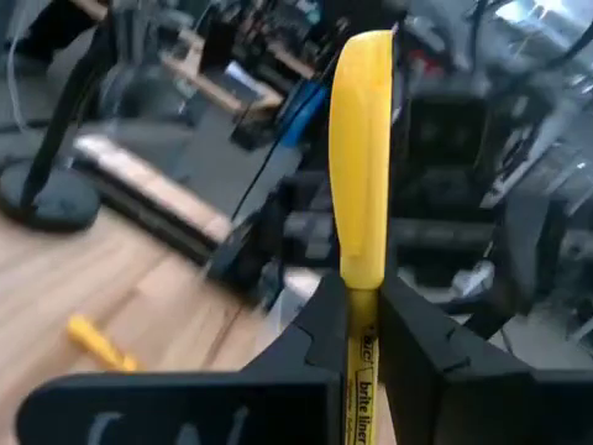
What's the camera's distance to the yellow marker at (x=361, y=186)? 92 mm
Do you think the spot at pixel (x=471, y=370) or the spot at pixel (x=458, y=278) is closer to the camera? The spot at pixel (x=471, y=370)
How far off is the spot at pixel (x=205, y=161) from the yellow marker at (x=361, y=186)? 3005 mm
